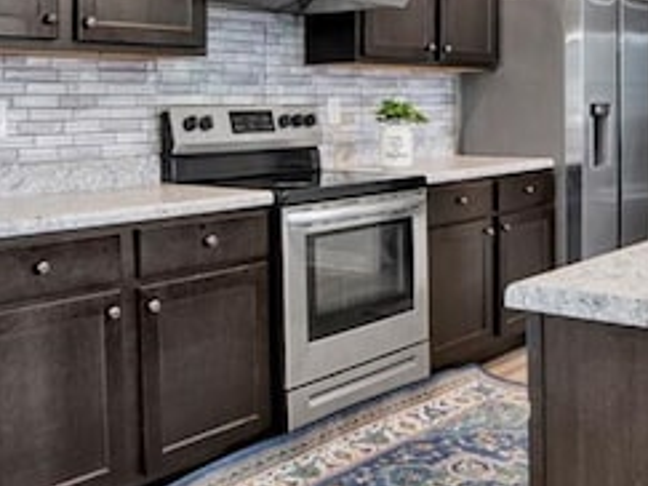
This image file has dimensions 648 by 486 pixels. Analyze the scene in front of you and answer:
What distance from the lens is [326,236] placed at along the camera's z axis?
10.3 feet

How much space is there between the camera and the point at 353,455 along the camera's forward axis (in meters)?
3.01

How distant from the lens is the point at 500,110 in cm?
443

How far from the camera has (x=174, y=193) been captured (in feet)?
9.53

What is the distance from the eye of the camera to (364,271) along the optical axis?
331cm

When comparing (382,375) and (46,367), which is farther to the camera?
(382,375)

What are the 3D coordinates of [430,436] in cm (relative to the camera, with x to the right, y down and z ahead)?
(36, 62, 314)

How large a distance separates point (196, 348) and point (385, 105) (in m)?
1.50

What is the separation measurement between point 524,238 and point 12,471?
2.36m

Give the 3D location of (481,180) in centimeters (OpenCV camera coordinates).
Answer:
(65, -26, 381)

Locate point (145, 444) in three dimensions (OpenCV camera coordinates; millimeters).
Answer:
(-464, 529, 2707)

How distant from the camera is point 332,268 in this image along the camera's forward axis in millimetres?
3179

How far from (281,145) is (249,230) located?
852 millimetres

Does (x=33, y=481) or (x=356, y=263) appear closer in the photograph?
(x=33, y=481)

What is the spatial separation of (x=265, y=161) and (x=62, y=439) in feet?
4.70

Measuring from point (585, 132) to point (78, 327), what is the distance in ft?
8.49

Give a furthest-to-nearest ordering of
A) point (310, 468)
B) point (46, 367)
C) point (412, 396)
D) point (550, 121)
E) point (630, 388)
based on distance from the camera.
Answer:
point (550, 121)
point (412, 396)
point (310, 468)
point (46, 367)
point (630, 388)

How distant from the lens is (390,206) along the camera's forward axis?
11.0 ft

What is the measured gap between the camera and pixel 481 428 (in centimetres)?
318

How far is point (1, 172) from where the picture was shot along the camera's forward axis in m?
2.91

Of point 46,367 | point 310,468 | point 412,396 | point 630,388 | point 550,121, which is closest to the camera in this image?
point 630,388

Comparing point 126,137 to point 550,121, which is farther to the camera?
point 550,121

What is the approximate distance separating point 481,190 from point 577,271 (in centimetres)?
241
